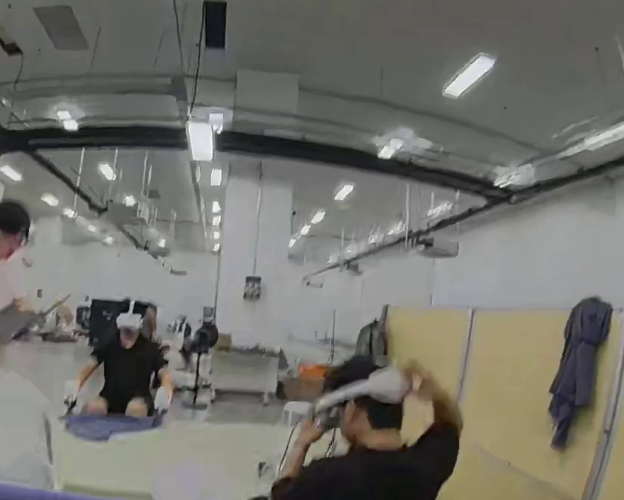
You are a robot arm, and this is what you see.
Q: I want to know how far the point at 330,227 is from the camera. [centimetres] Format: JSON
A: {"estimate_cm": 793.3}
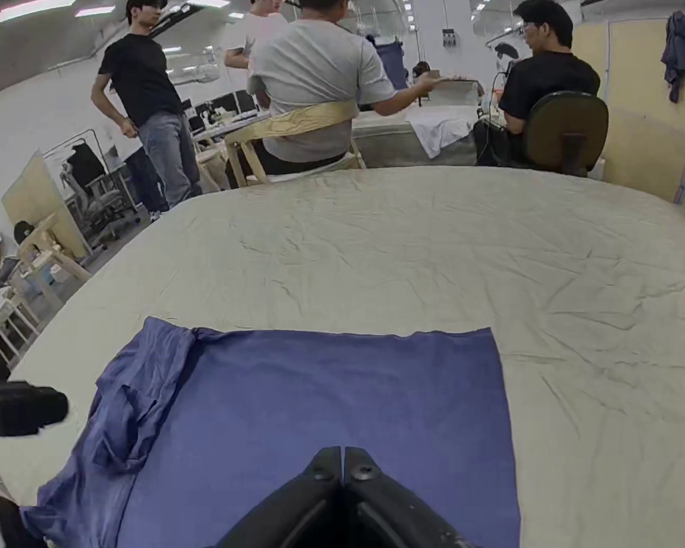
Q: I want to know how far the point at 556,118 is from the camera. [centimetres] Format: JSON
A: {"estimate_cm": 93.0}
